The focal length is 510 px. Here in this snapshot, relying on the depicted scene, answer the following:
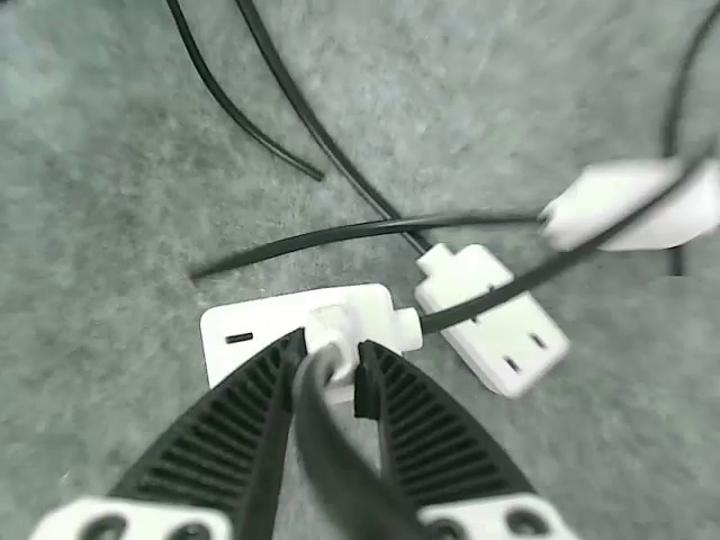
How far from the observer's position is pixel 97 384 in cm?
17.9

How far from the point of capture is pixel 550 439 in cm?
19.4

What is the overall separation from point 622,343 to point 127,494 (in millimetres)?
179

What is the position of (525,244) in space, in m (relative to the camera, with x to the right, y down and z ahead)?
(0.059, -0.010, 0.194)

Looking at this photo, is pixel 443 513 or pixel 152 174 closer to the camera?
pixel 443 513

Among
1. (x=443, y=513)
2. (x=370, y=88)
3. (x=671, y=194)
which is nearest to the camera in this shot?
(x=443, y=513)

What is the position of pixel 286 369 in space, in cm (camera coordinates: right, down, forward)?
(-1.9, 2.2, 11.3)

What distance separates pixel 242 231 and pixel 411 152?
6.9cm

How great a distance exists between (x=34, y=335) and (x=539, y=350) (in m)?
0.175

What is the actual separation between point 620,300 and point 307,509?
14.2 cm

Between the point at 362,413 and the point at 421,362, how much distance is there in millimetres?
76

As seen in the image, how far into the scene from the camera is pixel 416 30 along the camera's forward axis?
19.2 centimetres

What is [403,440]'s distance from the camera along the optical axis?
3.73 inches

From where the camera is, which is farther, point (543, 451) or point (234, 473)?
point (543, 451)

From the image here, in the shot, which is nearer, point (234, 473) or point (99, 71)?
point (234, 473)

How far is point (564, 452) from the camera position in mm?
194

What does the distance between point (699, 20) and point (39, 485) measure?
0.305 metres

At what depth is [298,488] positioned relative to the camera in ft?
0.607

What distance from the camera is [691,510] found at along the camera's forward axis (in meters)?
0.198

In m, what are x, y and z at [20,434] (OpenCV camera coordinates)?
(-0.122, 0.057, 0.177)

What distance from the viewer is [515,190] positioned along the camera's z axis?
0.194m

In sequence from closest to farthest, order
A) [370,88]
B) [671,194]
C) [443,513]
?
[443,513]
[671,194]
[370,88]

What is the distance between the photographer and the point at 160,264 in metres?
0.182
